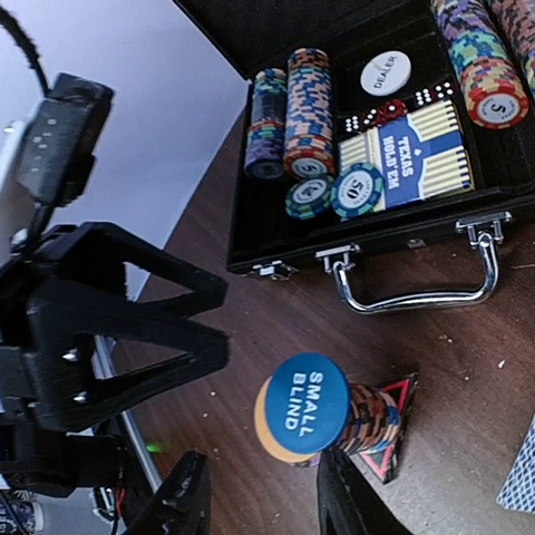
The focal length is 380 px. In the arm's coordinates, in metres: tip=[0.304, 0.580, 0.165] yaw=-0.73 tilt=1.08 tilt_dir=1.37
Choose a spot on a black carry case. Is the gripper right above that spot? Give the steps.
Black carry case: at (521, 188)
Going straight down, the gripper lands at: (434, 437)
Offset right in the image ≈ 0.083 m
Offset up in the image ≈ 0.112 m
Image right, in the arm's axes = (cos(yaw), sin(yaw)) = (cos(-0.73), sin(-0.73)) = (0.745, -0.667)
Image up, in the arm's axes = (-sin(yaw), cos(yaw)) = (0.667, 0.745)
Move = offset right * image right + offset up * image up = 0.083 * (0.745, -0.667) + 0.112 * (0.667, 0.745) = (0.137, 0.028) m
Target = tip + move = (0.304, 0.580) + (0.137, 0.028) = (0.441, 0.608) m
Distance to move = sqrt(0.137^2 + 0.028^2) = 0.140 m
Lined up (within 0.02 m)? 0.140 >= 0.02, so no
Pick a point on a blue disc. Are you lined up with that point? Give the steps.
Blue disc: at (308, 401)
Going straight down, the gripper lands at: (434, 437)
Offset right in the image ≈ -0.033 m
Offset up in the image ≈ 0.024 m
Image right, in the arm's axes = (cos(yaw), sin(yaw)) = (cos(-0.73), sin(-0.73)) = (0.745, -0.667)
Image up, in the arm's axes = (-sin(yaw), cos(yaw)) = (0.667, 0.745)
Move = offset right * image right + offset up * image up = -0.033 * (0.745, -0.667) + 0.024 * (0.667, 0.745) = (-0.009, 0.040) m
Target = tip + move = (0.304, 0.580) + (-0.009, 0.040) = (0.295, 0.620) m
Distance to move = sqrt((-0.009)^2 + 0.040^2) = 0.041 m
Lined up (within 0.02 m)? 0.041 >= 0.02, so no
